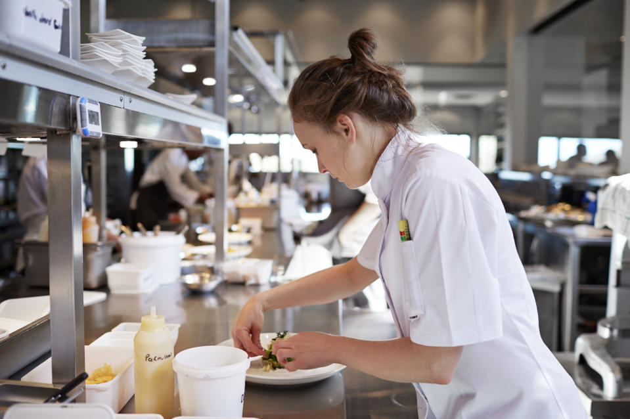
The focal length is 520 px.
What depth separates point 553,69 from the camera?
22.5 ft

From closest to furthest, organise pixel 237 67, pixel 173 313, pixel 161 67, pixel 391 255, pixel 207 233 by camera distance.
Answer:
1. pixel 391 255
2. pixel 173 313
3. pixel 161 67
4. pixel 237 67
5. pixel 207 233

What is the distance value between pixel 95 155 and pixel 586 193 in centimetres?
481

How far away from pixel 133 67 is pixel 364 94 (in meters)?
0.52

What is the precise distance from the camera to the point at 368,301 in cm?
310

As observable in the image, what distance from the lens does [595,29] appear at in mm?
5547

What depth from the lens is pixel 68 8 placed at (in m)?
0.85

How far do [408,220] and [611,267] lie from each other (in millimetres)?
2433

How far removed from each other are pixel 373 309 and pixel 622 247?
1373 millimetres

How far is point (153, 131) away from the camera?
1.28m

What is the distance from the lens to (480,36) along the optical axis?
852 centimetres

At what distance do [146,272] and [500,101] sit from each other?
36.0 feet

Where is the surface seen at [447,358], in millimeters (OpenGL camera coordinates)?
(228, -257, -905)

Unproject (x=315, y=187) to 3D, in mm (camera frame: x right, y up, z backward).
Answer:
(12, 406, -9656)

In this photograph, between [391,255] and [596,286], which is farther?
[596,286]

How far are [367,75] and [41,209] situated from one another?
357 cm

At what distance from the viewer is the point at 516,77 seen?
758 centimetres

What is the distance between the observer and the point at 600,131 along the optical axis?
5.39 meters

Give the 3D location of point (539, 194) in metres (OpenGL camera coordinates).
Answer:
(3.04, 0.20, -7.08)

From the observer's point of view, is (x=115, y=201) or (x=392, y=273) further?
(x=115, y=201)

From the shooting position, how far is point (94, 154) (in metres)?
2.45

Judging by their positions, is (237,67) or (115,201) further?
(115,201)

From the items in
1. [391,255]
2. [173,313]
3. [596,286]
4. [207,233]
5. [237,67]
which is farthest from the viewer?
[596,286]
